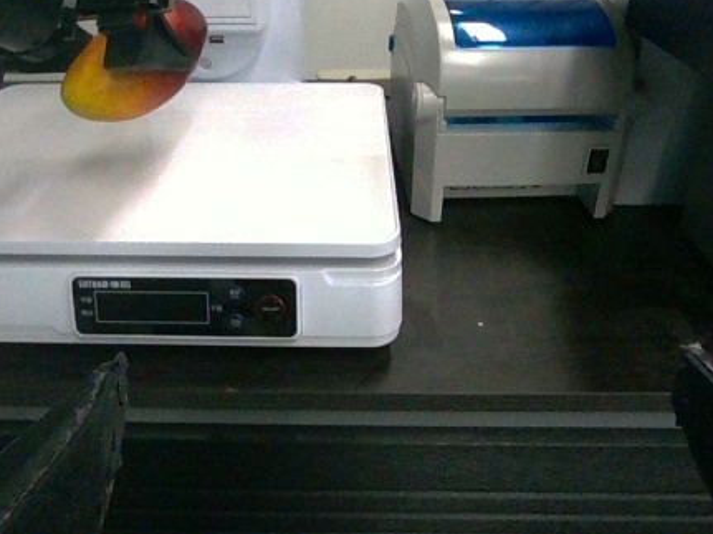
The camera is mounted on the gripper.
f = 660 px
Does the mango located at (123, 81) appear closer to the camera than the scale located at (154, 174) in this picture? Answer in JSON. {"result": true}
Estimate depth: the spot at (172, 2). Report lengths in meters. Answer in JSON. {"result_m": 0.344}
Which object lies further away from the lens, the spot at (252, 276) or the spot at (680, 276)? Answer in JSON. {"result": "spot at (680, 276)"}
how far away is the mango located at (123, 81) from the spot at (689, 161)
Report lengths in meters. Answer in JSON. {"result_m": 0.456}
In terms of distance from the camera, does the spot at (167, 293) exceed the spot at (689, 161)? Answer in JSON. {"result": false}
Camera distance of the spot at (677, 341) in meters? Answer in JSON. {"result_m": 0.453}
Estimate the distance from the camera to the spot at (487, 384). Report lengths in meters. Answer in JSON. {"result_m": 0.415}
